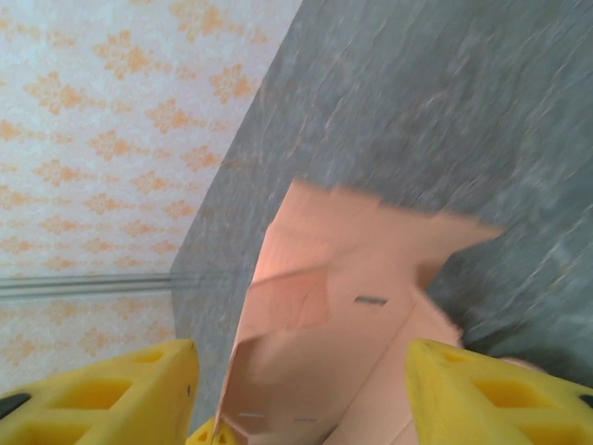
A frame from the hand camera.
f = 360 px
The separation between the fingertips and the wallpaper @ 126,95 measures 17.2in.
